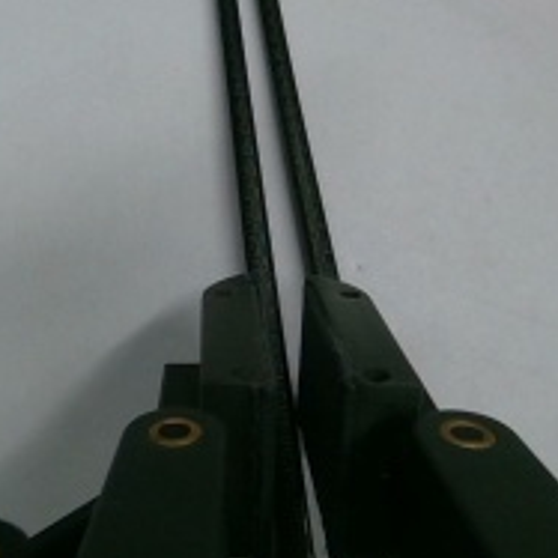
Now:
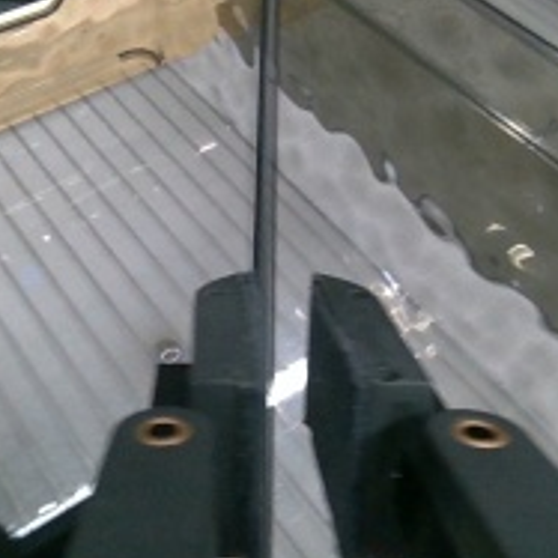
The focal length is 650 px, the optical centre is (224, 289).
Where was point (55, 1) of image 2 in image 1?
out of view
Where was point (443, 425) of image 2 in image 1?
on the gripper
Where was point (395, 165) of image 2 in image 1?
out of view
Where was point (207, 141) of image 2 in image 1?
out of view
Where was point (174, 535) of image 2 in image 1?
on the gripper
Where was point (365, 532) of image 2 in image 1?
on the gripper
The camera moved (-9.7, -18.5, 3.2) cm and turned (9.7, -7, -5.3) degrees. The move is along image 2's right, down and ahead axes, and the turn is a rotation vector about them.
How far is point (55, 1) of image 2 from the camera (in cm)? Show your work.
Match in image 1: out of view, so can't triangulate
Depth by eye ≈ 23.3 cm
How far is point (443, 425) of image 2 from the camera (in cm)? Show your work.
Match in image 1: it moves with the camera, so can't triangulate
Depth by eye ≈ 7.2 cm
